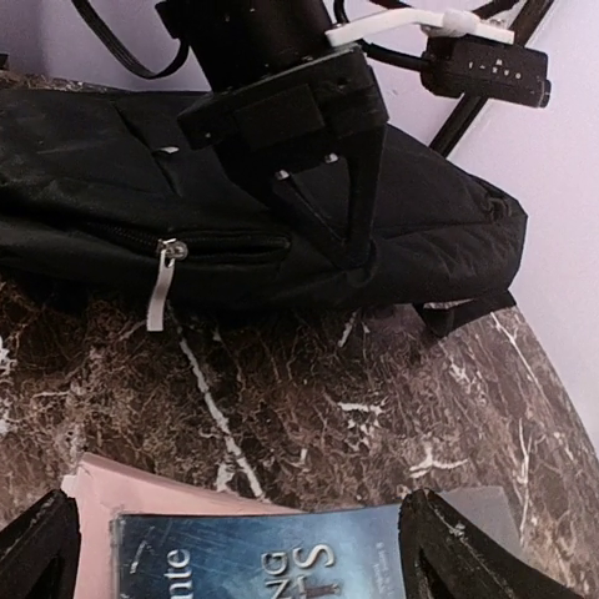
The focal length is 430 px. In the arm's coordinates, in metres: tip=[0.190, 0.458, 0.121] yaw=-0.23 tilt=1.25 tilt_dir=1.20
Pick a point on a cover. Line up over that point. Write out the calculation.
Cover: pixel (275, 554)
Spot straight below the gripper: (181, 550)
Gap right in the picture ≈ 0.036 m
Gap up in the picture ≈ 0.001 m
Picture right, in the arm's axes = (cos(yaw), sin(yaw)) = (cos(-0.23), sin(-0.23)) = (0.974, -0.228)
Picture up, in the arm's axes = (-sin(yaw), cos(yaw)) = (0.228, 0.974)
Move = gap right * picture right + gap up * picture up = 0.036 * (0.974, -0.228) + 0.001 * (0.228, 0.974) = (0.035, -0.007) m
New position = tip + move = (0.190, 0.458) + (0.035, -0.007) = (0.225, 0.451) m
Length of the move = sqrt(0.035^2 + (-0.007)^2) = 0.036 m
Lined up already (within 0.02 m)? 0.036 >= 0.02, so no
